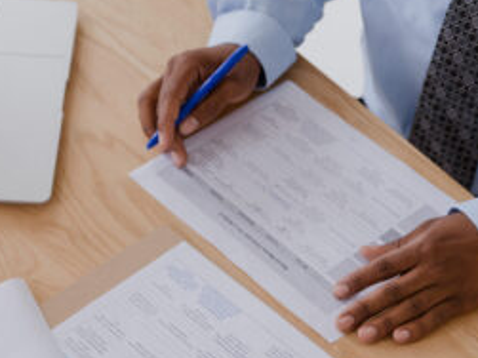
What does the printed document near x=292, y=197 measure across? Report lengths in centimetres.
I'd put it at 18 centimetres.
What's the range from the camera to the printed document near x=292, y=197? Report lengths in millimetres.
I'd estimate 1532 millimetres.
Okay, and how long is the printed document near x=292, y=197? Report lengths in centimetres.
That's around 28 centimetres.
